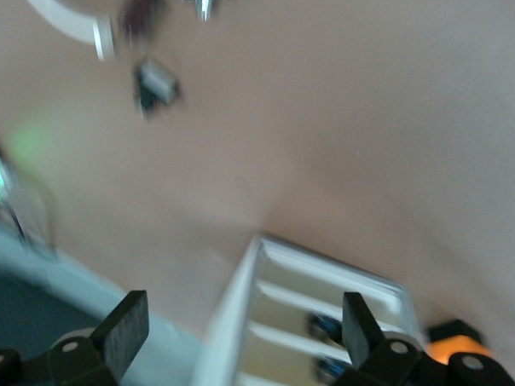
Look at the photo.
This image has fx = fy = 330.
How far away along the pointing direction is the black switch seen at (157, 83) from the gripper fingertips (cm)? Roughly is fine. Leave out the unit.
24
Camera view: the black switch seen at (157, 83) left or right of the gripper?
left
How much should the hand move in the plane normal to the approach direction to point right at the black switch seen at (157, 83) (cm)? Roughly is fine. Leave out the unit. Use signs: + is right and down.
-12, -16
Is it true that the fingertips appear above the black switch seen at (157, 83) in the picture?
no
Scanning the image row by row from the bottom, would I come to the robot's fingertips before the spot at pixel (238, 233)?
yes
